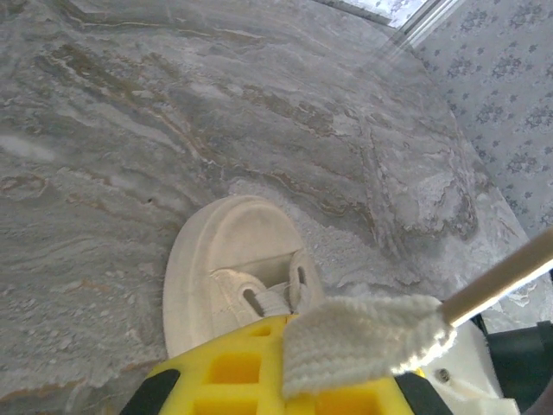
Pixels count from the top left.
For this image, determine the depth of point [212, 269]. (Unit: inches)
7.2in.
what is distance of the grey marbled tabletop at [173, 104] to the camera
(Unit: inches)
11.1in.
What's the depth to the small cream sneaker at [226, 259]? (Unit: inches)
7.4in.
